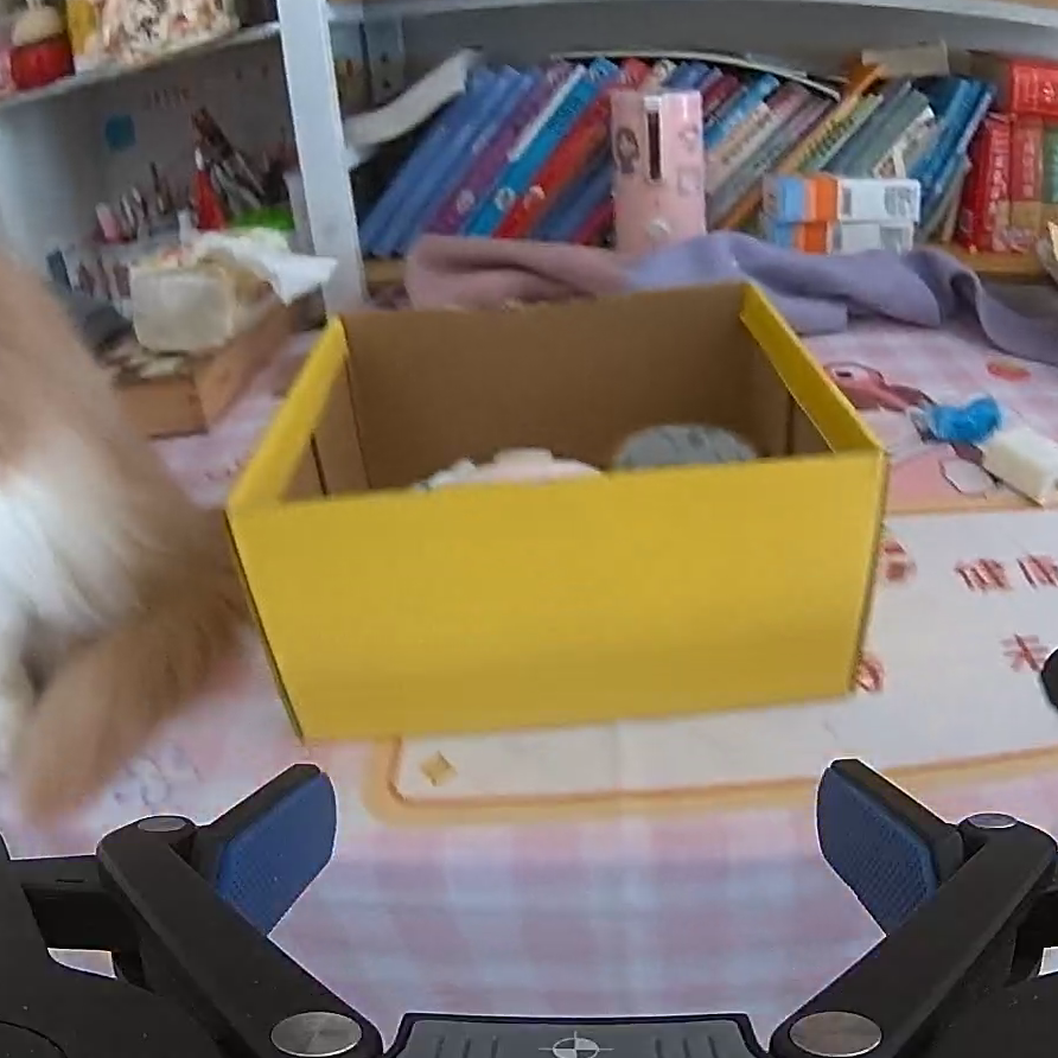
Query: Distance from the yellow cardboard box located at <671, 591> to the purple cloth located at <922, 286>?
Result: 54.9 centimeters.
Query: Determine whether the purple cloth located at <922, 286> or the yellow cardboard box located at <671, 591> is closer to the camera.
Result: The yellow cardboard box.
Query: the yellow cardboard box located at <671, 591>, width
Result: 23.8 centimeters.
